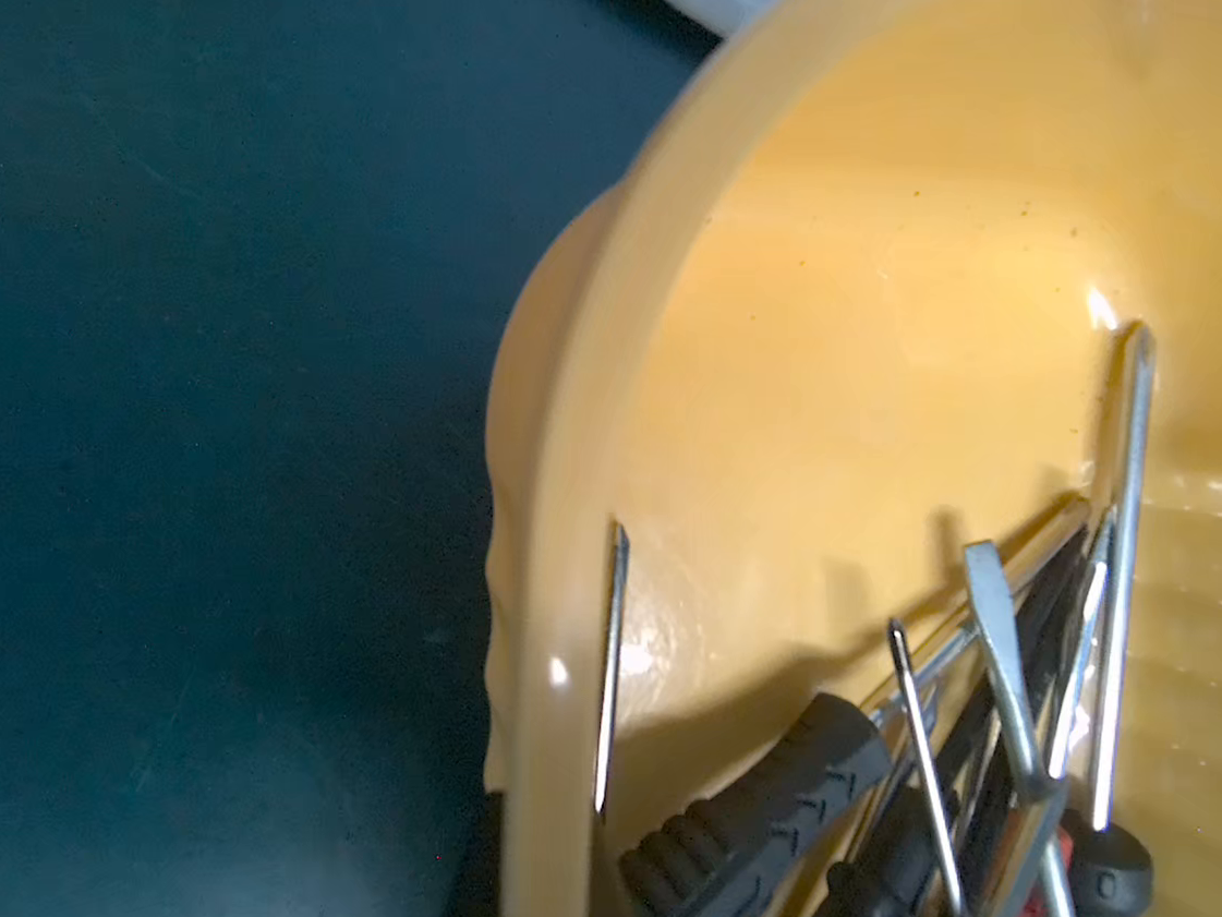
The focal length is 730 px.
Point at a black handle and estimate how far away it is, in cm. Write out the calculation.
Pixel: (1109, 858)
Edges: (1073, 900), (1152, 896)
Span in pixels = √((1152 − 1073)² + (900 − 896)²) = 79 px
Actual span ≈ 1.6 cm
Distance = focal length × actual span ÷ span in pixels = 730 × 1.6 ÷ 79 = 14.8 cm
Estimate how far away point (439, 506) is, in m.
0.15
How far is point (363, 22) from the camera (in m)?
0.17
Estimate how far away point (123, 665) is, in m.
0.13
